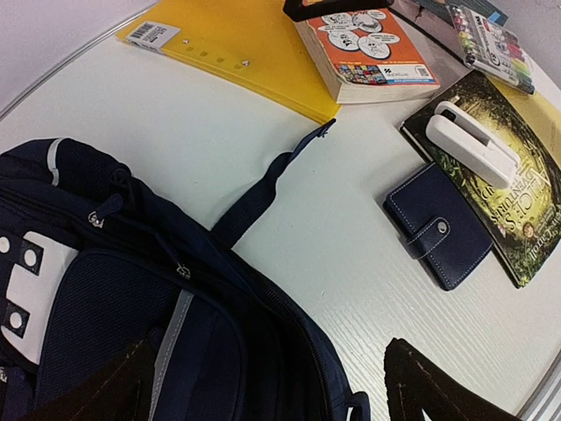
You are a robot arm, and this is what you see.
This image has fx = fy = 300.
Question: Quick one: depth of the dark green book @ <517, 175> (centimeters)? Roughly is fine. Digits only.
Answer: 25

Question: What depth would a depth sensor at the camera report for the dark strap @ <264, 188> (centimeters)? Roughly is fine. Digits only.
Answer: 27

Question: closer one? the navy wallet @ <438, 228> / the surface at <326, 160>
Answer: navy wallet @ <438, 228>

